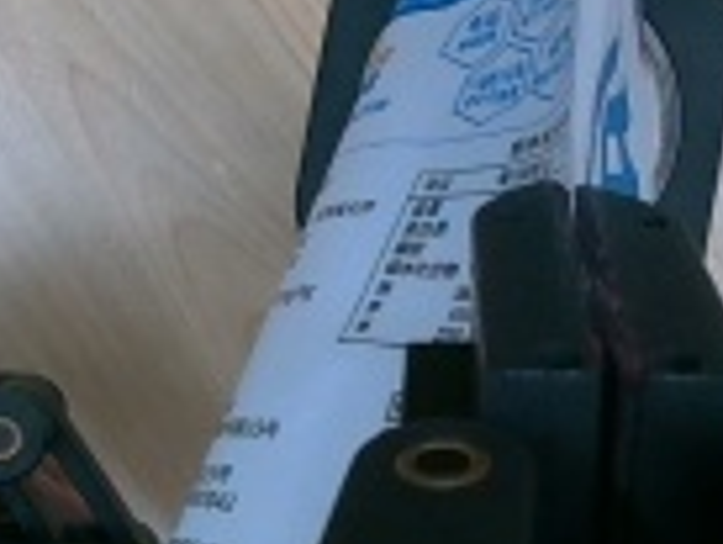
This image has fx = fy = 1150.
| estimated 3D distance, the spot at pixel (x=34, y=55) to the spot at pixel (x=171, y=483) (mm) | 109 |
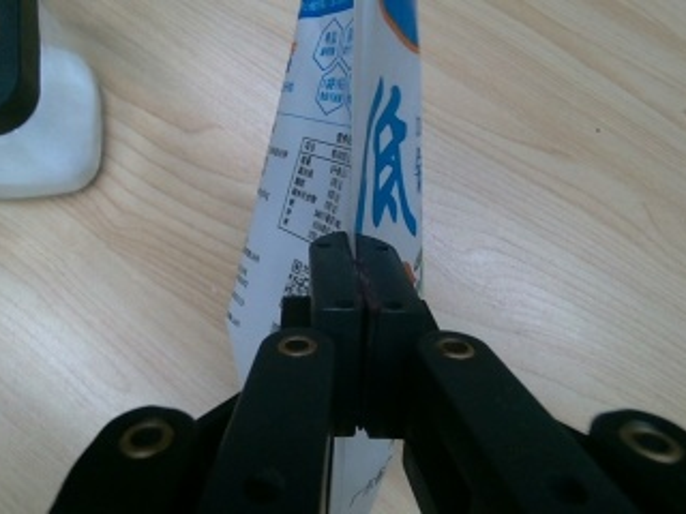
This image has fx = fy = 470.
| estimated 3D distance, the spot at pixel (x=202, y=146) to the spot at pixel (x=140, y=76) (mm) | 54 |
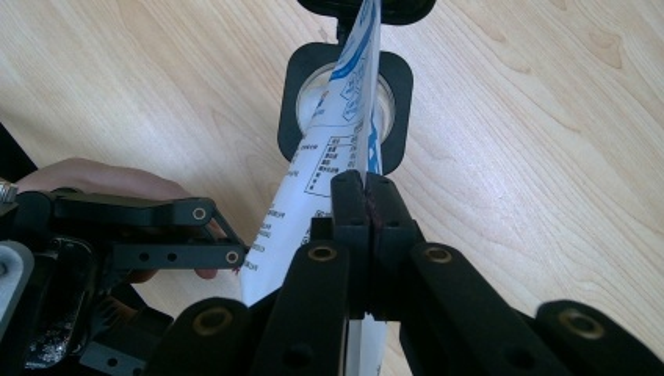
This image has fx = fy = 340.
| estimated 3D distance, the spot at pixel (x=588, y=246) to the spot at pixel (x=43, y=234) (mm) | 352 |
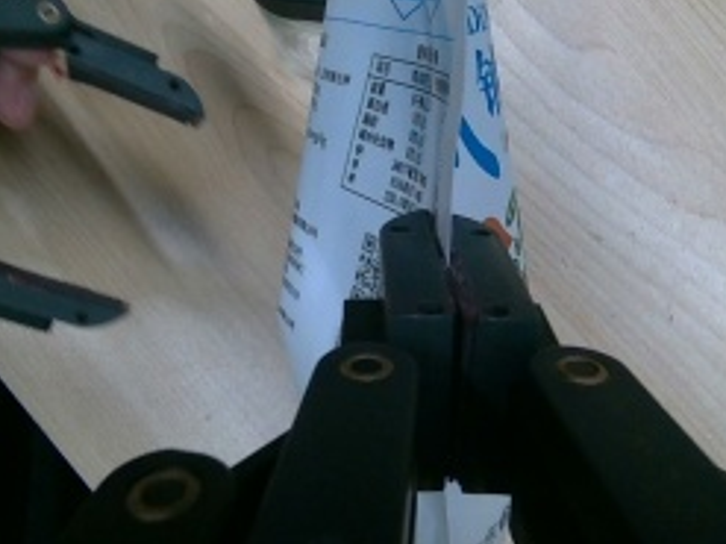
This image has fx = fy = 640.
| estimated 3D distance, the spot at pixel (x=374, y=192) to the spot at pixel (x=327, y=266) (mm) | 22 |
